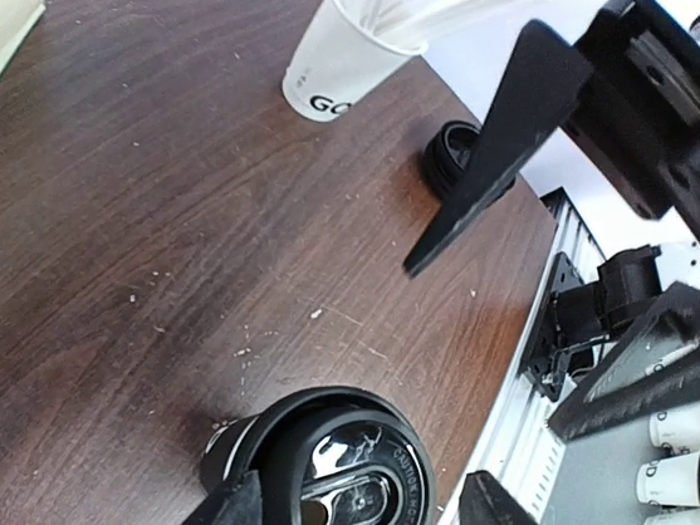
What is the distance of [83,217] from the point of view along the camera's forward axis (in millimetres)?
225

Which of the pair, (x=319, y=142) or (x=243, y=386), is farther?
(x=319, y=142)

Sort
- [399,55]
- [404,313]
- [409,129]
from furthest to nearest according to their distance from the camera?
[409,129]
[404,313]
[399,55]

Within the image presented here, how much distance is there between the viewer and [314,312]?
29.3 centimetres

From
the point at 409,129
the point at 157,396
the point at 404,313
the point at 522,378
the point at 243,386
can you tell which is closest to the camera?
the point at 157,396

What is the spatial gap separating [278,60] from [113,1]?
16.4 cm

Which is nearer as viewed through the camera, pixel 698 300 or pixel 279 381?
pixel 698 300

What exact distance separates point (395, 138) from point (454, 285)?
0.509 feet

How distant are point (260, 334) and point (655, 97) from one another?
245 millimetres

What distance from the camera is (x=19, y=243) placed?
0.650ft

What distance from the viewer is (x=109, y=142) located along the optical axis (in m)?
0.249

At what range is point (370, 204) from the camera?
0.356 metres

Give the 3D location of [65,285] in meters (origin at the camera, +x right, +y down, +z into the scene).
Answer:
(-0.165, 0.012, 0.208)

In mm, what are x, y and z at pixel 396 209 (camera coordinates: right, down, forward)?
(41, -47, 372)

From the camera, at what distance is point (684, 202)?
92 mm

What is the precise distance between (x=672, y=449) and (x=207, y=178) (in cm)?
76.7

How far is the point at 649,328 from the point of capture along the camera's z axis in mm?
125

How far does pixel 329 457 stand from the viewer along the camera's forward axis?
132 millimetres

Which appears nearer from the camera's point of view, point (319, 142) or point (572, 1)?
point (319, 142)

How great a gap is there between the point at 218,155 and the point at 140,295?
0.119m

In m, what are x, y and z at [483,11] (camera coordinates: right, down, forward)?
(0.088, -0.168, 0.240)

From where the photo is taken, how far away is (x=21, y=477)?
0.520 ft
